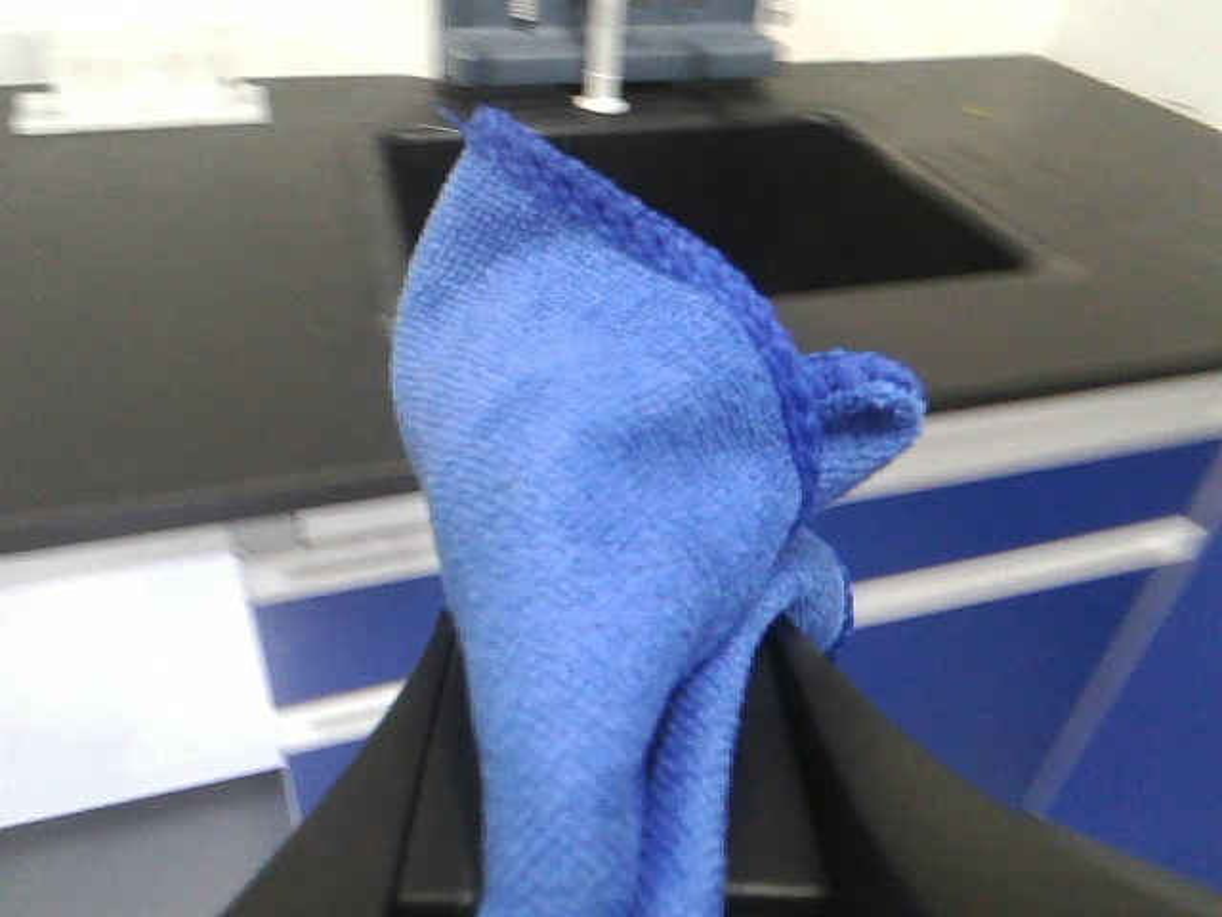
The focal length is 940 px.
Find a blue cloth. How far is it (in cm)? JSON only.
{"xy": [631, 449], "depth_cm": 10.1}
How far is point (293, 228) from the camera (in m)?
0.758
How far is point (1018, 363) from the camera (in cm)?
65.0
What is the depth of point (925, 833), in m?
0.074
